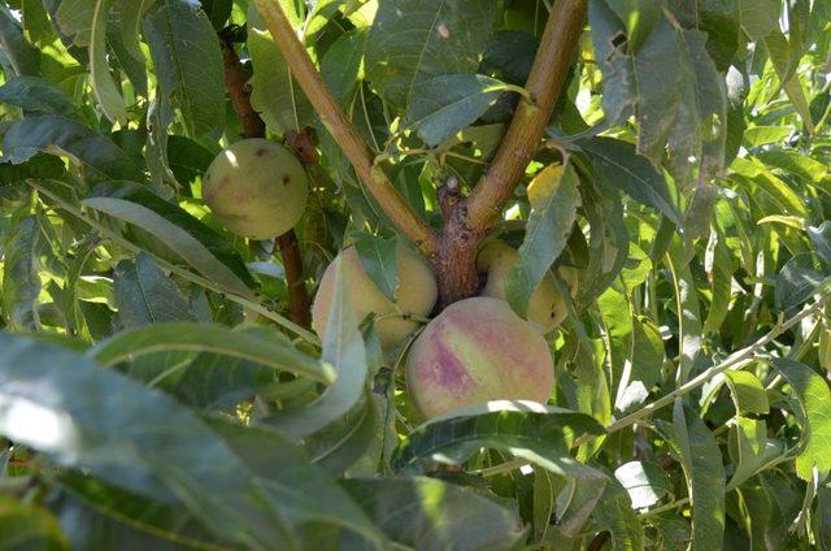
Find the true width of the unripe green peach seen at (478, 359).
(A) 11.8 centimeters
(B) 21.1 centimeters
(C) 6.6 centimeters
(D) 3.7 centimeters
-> (C) 6.6 centimeters
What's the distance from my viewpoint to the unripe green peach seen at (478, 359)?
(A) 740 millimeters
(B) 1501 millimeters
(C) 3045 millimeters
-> (A) 740 millimeters
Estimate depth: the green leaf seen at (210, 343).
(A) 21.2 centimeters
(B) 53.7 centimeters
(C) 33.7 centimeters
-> (B) 53.7 centimeters
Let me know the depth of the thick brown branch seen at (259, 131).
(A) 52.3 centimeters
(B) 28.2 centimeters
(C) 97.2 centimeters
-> (C) 97.2 centimeters
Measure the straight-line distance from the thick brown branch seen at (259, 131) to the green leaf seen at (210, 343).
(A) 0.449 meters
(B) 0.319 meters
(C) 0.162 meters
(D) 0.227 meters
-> (A) 0.449 meters
